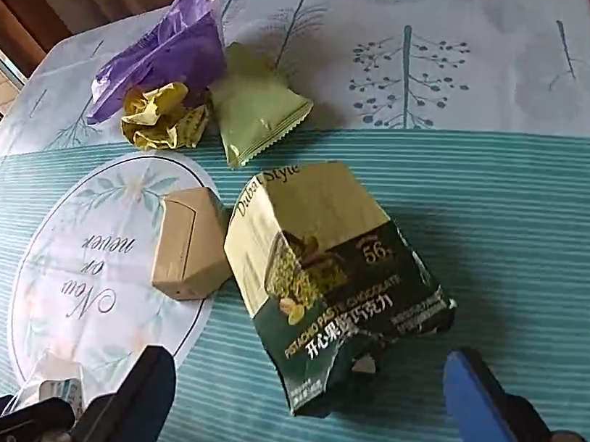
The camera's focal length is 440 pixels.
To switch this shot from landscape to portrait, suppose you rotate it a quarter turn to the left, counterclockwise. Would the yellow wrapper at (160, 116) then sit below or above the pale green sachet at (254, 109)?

Below.

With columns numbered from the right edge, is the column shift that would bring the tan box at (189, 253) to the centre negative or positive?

Negative.

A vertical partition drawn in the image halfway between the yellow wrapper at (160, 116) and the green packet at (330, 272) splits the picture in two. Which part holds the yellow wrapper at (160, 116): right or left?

Left.

